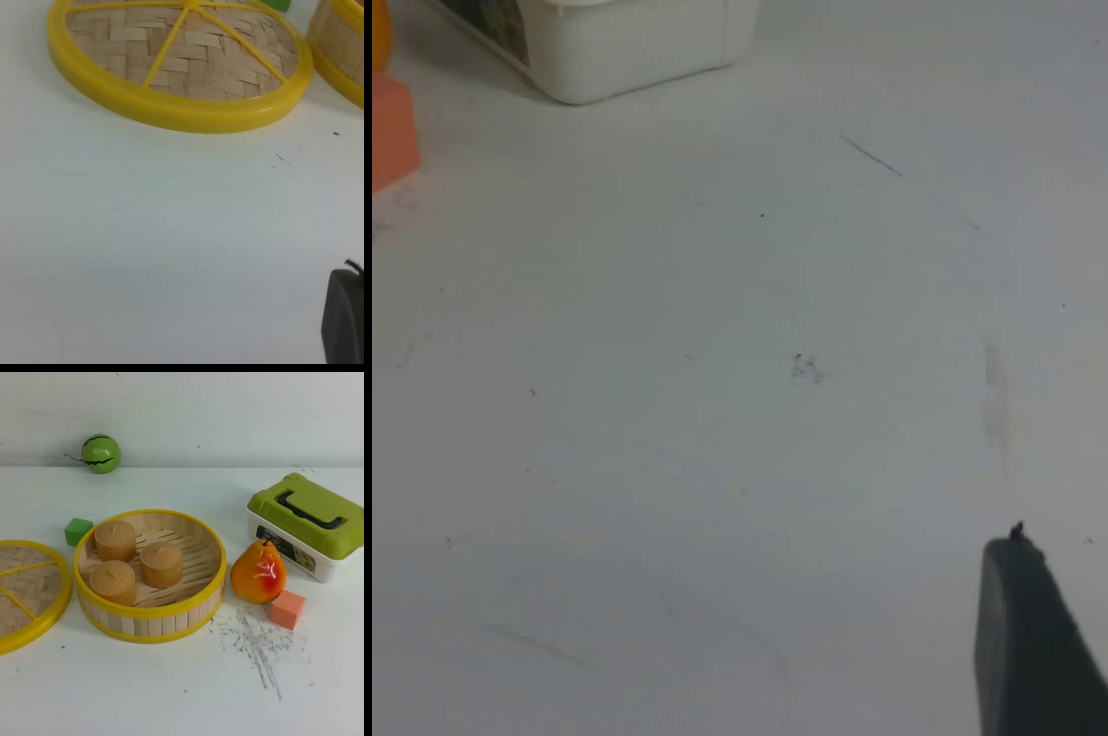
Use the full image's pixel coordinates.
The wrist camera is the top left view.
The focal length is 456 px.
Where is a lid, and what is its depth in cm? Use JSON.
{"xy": [178, 108], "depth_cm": 31.0}
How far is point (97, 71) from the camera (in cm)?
31.9
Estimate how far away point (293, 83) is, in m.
0.356
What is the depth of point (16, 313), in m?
0.206
